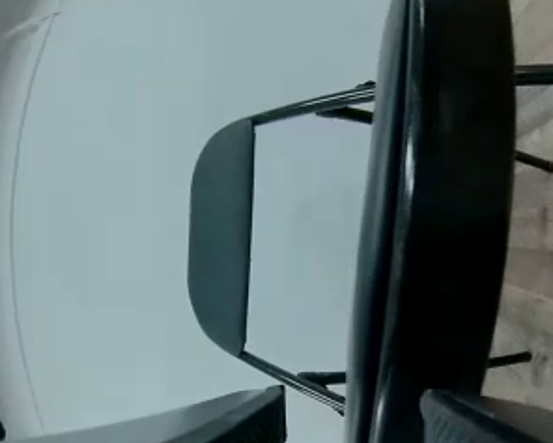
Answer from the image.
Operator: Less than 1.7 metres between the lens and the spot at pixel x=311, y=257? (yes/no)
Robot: Yes
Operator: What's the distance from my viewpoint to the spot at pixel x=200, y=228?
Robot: 0.588 metres
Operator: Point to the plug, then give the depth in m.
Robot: Can't see any plug
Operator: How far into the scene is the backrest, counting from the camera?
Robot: 0.542 metres
